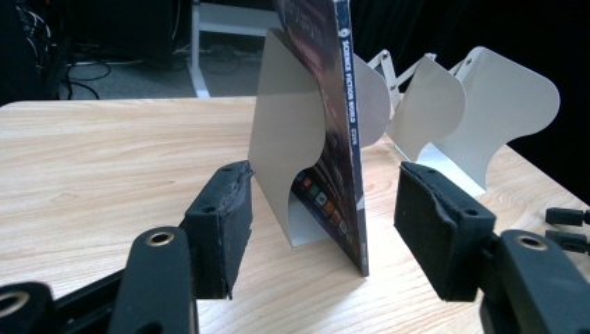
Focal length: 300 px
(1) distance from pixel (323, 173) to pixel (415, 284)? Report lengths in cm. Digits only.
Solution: 15.3
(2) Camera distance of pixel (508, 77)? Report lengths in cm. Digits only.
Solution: 41.1
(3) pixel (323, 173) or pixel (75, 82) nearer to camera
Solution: pixel (323, 173)
